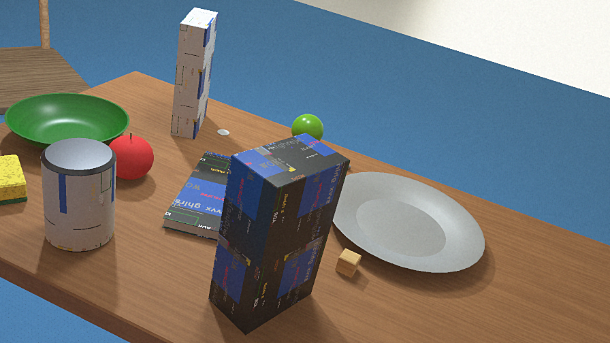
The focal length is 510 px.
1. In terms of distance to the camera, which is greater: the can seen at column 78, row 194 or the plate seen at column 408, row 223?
plate
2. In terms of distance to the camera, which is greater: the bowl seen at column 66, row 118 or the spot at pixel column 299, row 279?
bowl seen at column 66, row 118
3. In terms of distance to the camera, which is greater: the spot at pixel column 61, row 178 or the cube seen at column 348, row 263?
cube seen at column 348, row 263
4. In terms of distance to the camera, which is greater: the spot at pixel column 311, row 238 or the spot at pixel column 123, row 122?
spot at pixel column 123, row 122
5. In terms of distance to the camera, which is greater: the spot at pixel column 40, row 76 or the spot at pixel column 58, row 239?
spot at pixel column 40, row 76
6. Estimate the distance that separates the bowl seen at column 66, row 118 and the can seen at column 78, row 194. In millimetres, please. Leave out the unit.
325
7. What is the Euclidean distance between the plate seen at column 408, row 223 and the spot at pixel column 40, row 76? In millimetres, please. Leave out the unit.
1288
